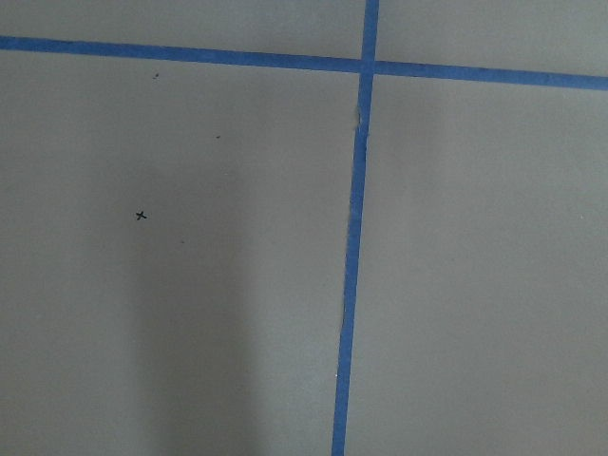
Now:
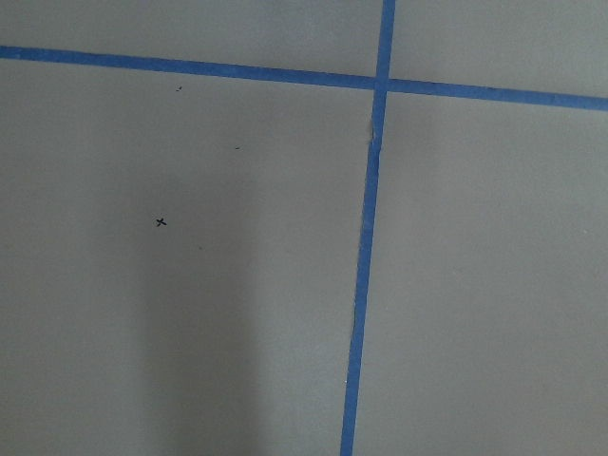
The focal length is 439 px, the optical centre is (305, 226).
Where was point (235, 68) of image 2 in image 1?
[213, 53]
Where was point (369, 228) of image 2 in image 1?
[357, 218]
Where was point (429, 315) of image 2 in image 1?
[421, 306]
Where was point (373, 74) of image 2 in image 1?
[359, 56]
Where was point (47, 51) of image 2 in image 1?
[16, 40]
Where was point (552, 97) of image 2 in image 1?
[546, 77]
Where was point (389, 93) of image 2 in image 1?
[375, 76]
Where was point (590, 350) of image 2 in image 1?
[587, 338]
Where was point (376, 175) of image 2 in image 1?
[364, 162]
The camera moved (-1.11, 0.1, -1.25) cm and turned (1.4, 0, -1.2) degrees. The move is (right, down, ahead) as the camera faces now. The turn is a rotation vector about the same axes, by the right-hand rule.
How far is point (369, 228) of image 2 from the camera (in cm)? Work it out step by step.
In image 1: (357, 218)
Lens distortion: small
Without the rotation = (357, 218) rotated by (-1.4, 0, 1.2) degrees = (357, 230)
Disparity in x = 357 − 369 = -12 px
Pixels from centre = 357 − 305 = 52 px
Depth = (focal length × move right − pixels from centre × move ahead) / disparity = (439 × (-1.11) − 52 × (-1.25)) / (-12) = (-487.29 − (-65)) / (-12) = -422.29 / (-12) = 35.2 cm
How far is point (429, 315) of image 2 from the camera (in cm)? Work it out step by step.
In image 1: (421, 306)
Lens distortion: small
Without the rotation = (421, 306) rotated by (-1.4, 0, 1.2) degrees = (420, 320)
Disparity in x = 420 − 429 = -9 px, too small to triangulate
Estimated depth ≈ 35.7 cm
